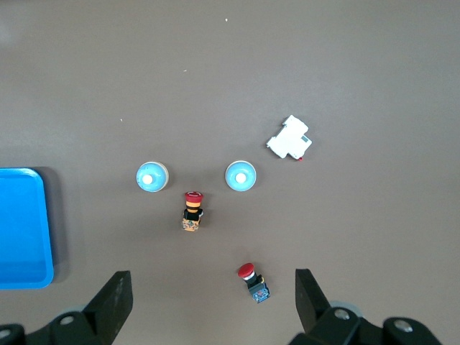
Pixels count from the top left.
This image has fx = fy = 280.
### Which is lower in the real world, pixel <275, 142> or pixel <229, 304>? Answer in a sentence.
Pixel <229, 304> is lower.

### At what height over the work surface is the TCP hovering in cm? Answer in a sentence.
The tips are 42.3cm up.

